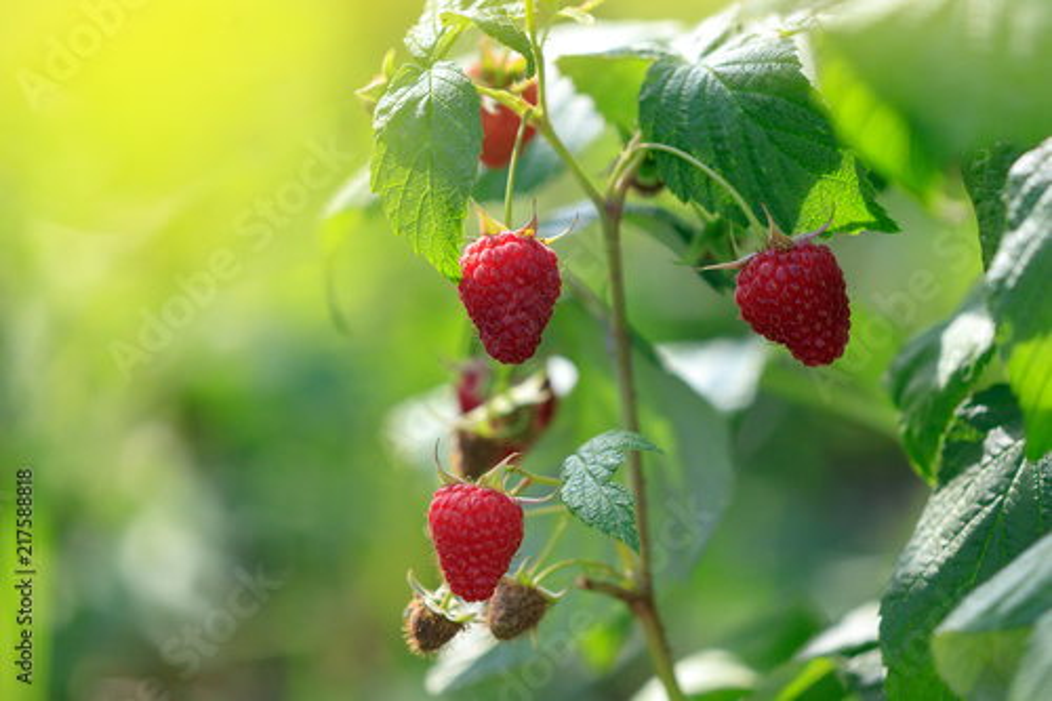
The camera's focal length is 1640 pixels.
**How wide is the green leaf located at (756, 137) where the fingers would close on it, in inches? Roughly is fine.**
Approximately 1 in.

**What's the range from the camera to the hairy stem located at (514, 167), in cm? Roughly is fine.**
28 cm, roughly.

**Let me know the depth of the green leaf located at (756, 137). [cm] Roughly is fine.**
Estimated at 29 cm.

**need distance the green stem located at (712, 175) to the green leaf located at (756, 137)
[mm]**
Just about 13 mm.

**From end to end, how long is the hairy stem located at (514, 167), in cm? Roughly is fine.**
Looks like 2 cm.

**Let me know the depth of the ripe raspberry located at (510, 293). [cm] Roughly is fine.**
Estimated at 28 cm.

